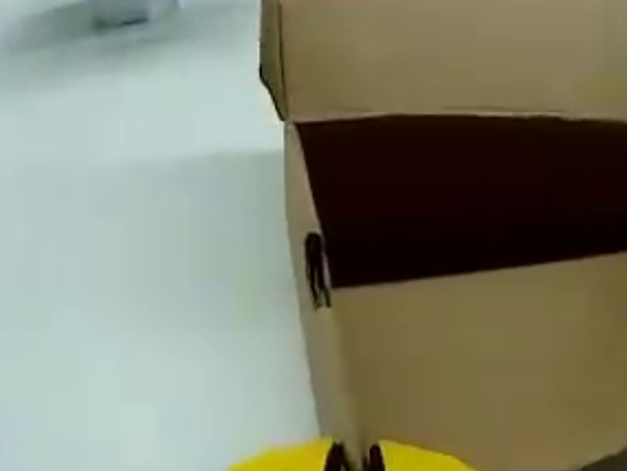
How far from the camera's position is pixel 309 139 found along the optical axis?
19.4 cm

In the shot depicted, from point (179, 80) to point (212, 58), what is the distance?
44mm

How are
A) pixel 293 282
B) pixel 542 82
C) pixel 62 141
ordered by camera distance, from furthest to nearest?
1. pixel 62 141
2. pixel 293 282
3. pixel 542 82

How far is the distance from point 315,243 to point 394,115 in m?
0.07

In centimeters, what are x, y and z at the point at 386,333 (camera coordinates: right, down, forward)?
(3.5, 4.8, 22.0)

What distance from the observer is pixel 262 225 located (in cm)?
27.5

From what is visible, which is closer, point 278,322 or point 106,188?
point 278,322

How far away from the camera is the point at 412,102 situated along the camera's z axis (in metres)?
0.20

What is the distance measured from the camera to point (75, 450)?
185mm

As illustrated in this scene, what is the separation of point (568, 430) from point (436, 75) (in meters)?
0.18

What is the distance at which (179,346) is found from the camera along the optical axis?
22.4cm

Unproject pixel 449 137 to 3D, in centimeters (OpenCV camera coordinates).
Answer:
(6.0, -4.3, 19.5)

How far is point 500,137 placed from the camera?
0.646 feet

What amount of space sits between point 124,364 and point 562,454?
217 mm

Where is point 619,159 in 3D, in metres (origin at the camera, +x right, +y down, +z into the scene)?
(0.166, -0.042, 0.212)

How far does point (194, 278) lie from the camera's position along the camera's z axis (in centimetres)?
25.1

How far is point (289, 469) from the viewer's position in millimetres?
91

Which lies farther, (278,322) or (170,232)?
(170,232)

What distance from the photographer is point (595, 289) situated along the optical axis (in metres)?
0.23

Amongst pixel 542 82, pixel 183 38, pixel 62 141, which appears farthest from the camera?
pixel 183 38

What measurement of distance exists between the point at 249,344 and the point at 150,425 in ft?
0.21

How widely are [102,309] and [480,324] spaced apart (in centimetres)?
20.2

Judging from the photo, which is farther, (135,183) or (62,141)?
(62,141)
